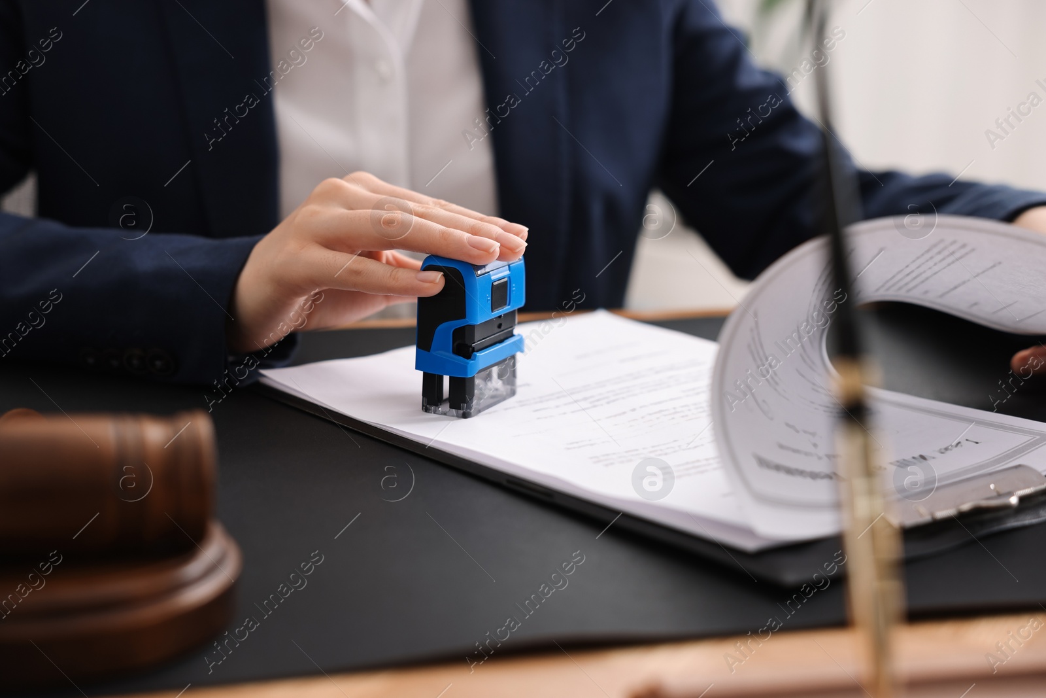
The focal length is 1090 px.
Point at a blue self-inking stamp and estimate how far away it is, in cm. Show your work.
Pixel: (469, 335)
Edge pixels: (456, 415), (481, 268)
Size in pixels = √((481 − 456)² + (415 − 268)²) = 149 px
Actual size ≈ 7.5 cm
Depth = focal length × actual size / size in pixels = 1090 × 7.5 / 149 = 54.9 cm
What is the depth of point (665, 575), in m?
0.427
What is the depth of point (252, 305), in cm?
63.9
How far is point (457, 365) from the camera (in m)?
0.545
